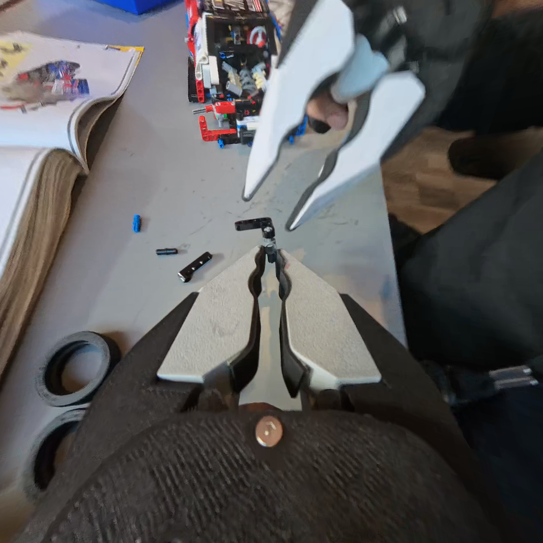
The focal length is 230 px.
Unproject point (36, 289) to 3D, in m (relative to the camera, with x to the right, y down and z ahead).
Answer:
(-0.175, 0.013, 0.170)

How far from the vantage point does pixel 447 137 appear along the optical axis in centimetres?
145.4

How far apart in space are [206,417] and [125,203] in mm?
224

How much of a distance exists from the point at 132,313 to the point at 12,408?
0.08 metres

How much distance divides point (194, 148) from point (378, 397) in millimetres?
281

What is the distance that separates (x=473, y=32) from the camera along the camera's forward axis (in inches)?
4.48

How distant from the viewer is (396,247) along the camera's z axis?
0.31 meters

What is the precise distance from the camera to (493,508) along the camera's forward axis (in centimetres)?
4.3

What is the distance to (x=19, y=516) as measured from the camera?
12.0cm

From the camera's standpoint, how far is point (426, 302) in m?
0.17

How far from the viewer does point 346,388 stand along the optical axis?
62 millimetres

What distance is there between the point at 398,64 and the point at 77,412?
262mm

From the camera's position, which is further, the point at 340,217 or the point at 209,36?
the point at 209,36

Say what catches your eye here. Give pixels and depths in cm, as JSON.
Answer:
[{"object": "open instruction book", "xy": [58, 88], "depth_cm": 27.1}, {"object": "grey table", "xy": [164, 176], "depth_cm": 23.2}, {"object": "blue pin", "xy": [136, 223], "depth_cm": 19.8}, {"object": "small black L-shaped beam", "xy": [254, 224], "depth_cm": 14.3}]

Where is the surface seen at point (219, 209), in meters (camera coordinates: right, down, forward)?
(-0.050, -0.060, 0.219)

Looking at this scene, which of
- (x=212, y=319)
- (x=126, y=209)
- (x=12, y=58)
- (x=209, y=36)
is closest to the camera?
(x=212, y=319)

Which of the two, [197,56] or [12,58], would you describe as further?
[12,58]

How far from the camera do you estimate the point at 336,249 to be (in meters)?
0.21
